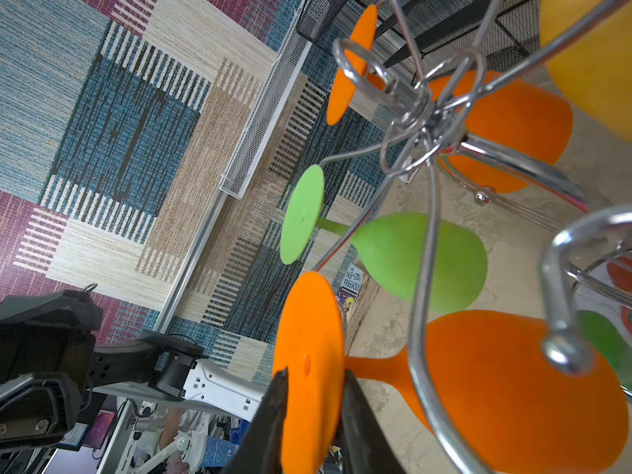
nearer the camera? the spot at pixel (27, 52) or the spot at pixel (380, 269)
spot at pixel (380, 269)
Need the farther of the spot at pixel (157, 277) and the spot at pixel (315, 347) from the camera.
spot at pixel (157, 277)
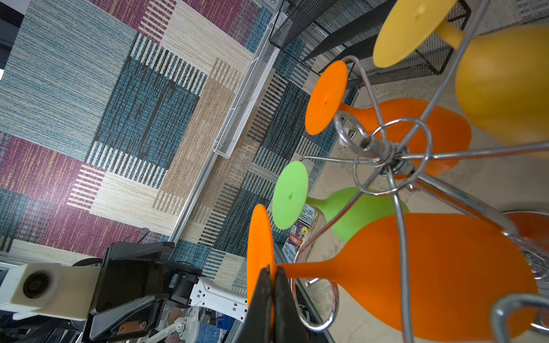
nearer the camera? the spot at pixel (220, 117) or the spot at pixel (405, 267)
spot at pixel (405, 267)
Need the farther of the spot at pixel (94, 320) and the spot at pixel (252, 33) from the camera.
spot at pixel (252, 33)
